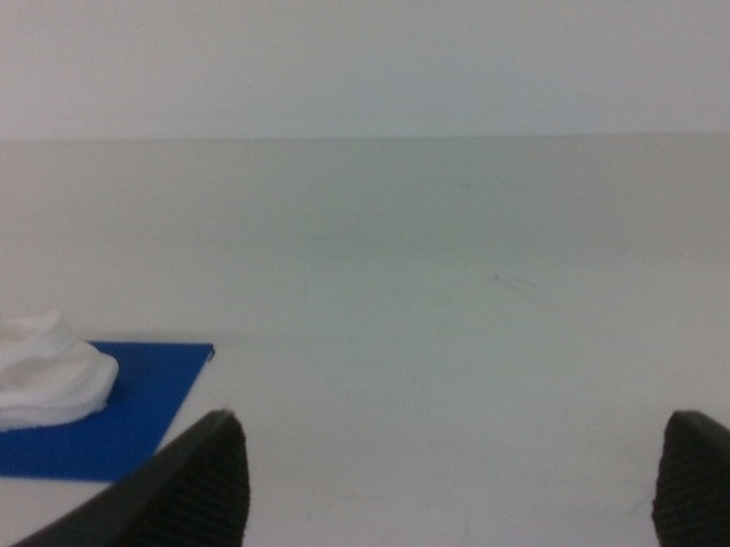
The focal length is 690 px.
Query: State the lateral offset of the shoe at (20, 377) with respect to the gripper tips.
Result: Seen from the wrist camera, the shoe at (20, 377) is offset from the fingertips by 21.1 cm left.
Query: After going 10 cm forward, am I still short of the shoe at (20, 377)?
Result: Yes.
